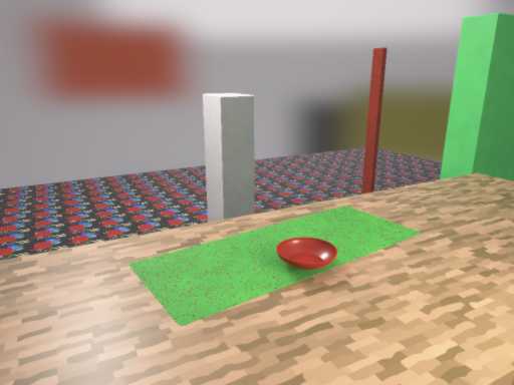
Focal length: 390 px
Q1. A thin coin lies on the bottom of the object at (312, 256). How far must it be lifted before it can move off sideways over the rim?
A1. 2.2 centimeters

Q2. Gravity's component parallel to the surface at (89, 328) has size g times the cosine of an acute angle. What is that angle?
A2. 90 degrees

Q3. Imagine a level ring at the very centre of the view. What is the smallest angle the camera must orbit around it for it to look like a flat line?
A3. 17 degrees

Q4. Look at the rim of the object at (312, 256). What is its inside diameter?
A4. 9.8 centimeters

